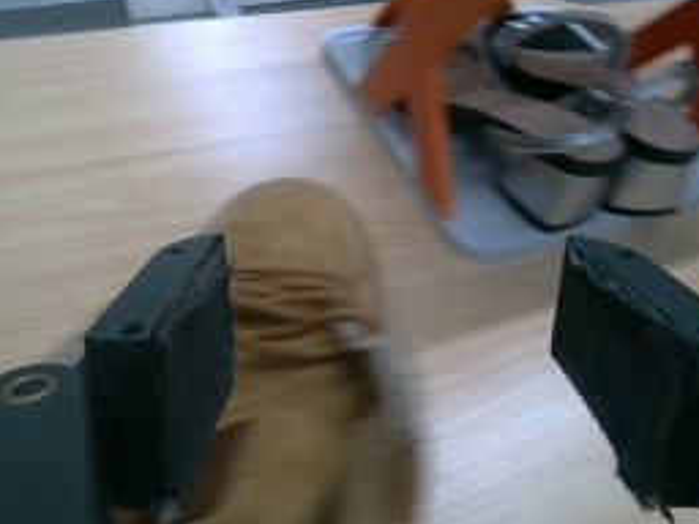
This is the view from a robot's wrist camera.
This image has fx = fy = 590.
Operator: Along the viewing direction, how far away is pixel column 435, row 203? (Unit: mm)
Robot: around 366 mm
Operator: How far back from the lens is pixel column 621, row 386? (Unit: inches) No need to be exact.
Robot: around 3 in
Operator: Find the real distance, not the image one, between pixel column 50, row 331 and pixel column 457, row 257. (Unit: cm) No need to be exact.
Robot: around 23 cm
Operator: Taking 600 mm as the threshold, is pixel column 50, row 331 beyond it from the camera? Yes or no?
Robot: no
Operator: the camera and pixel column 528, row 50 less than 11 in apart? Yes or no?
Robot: no
